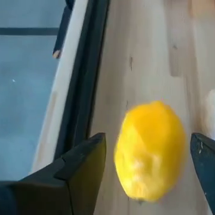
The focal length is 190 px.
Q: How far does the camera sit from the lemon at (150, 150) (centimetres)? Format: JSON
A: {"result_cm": 11.1}
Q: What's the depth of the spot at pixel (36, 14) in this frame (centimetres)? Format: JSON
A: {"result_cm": 155.7}
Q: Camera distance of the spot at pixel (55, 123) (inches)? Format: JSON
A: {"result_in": 6.5}
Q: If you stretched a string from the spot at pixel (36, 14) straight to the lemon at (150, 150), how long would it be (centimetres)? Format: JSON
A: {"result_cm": 171.4}
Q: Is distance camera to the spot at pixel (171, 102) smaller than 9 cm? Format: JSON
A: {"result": false}
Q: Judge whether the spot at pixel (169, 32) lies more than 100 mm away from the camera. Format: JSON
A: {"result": true}
